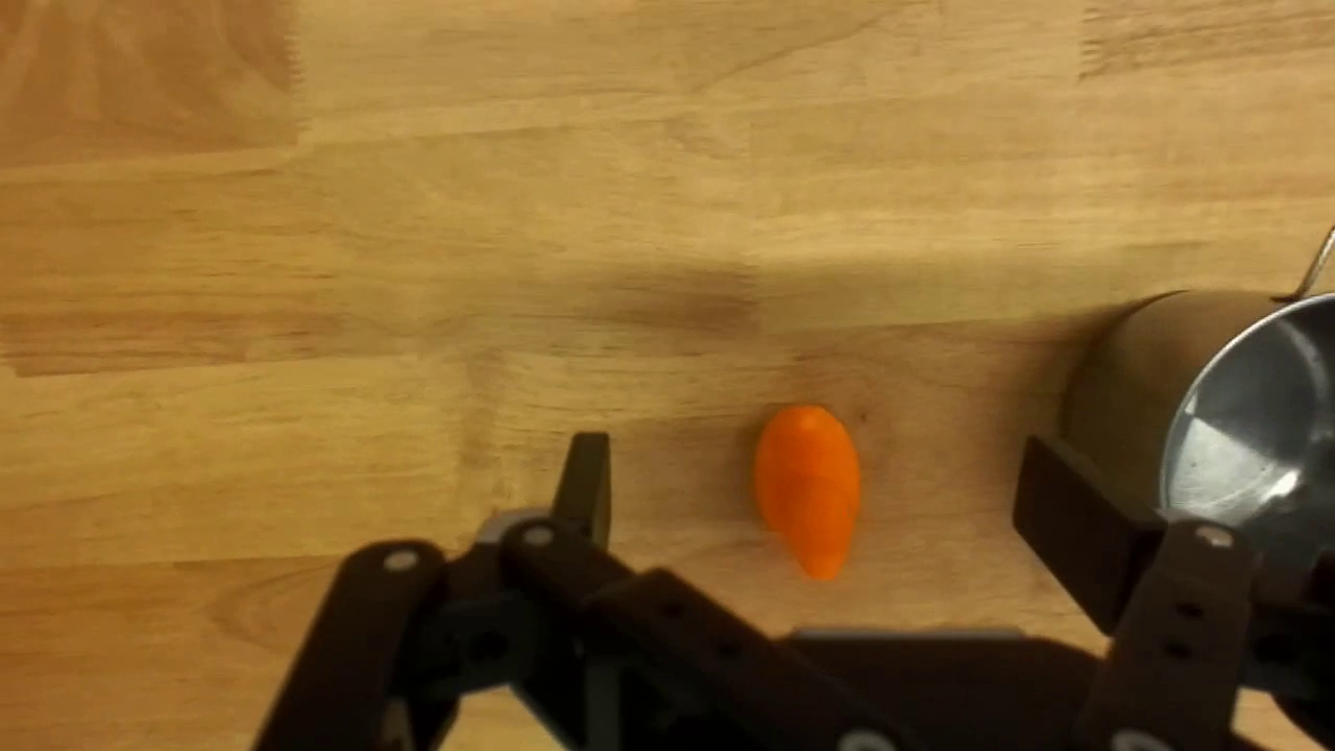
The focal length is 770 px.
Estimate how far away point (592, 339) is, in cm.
27.8
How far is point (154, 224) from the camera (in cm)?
28.2
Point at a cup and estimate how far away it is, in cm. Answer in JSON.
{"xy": [1126, 387], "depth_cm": 23.1}
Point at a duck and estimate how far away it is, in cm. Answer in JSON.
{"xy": [808, 481], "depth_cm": 25.6}
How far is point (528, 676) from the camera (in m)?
0.115
